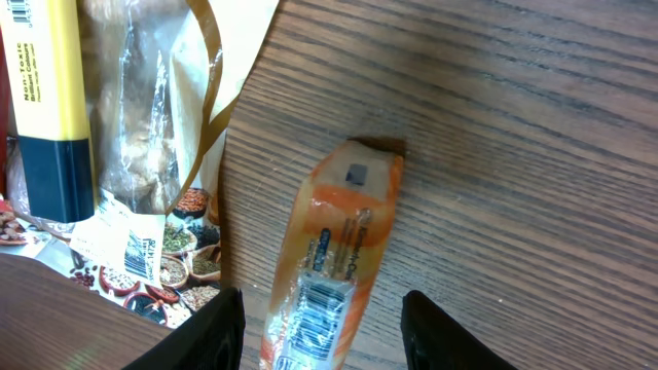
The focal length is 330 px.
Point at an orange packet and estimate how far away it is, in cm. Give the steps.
Pixel: (343, 210)
Endpoints: (282, 247), (376, 275)
Apparent size = √((376 − 282)² + (275 − 247)²) = 98 px
Physical size ≈ 2.7 cm
Depth = focal length × physical size / apparent size = 330 × 2.7 / 98 = 9.1 cm
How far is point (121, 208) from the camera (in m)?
0.139
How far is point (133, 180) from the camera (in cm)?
13.5
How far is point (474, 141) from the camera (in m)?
0.119
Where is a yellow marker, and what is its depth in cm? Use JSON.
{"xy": [37, 21], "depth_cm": 11.6}
